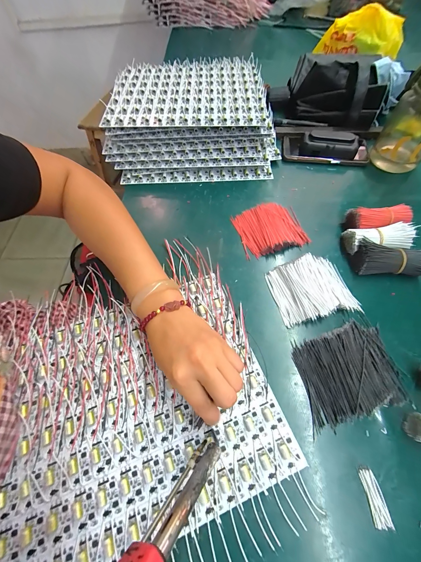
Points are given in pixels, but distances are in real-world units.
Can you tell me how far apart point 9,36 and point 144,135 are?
1262mm

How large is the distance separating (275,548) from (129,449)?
0.160 meters

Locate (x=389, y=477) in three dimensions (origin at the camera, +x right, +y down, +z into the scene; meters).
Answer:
(0.177, 0.195, 0.227)

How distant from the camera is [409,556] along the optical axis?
0.656 ft

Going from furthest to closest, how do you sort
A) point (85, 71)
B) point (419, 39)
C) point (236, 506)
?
point (85, 71) → point (419, 39) → point (236, 506)

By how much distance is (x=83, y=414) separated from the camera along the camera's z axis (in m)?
0.255

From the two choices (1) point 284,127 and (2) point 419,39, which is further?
(2) point 419,39

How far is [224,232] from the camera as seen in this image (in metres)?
0.381

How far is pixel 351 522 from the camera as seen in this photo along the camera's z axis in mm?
210

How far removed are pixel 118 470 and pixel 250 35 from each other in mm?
1197

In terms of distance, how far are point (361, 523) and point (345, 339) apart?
0.168 m

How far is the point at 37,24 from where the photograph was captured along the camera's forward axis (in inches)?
38.37

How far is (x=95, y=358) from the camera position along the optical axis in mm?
281

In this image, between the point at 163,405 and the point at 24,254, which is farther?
the point at 24,254

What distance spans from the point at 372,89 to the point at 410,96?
0.362ft

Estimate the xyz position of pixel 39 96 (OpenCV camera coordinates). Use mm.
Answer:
(-874, -941, 1169)

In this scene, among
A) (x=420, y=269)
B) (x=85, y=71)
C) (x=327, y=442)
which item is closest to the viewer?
(x=327, y=442)

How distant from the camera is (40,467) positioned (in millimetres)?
233

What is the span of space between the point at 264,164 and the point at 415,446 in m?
0.455

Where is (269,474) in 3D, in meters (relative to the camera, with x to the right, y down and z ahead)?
(0.059, 0.193, 0.229)

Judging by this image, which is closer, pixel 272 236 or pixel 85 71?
pixel 272 236

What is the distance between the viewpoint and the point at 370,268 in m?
0.323

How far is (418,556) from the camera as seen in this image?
0.200m
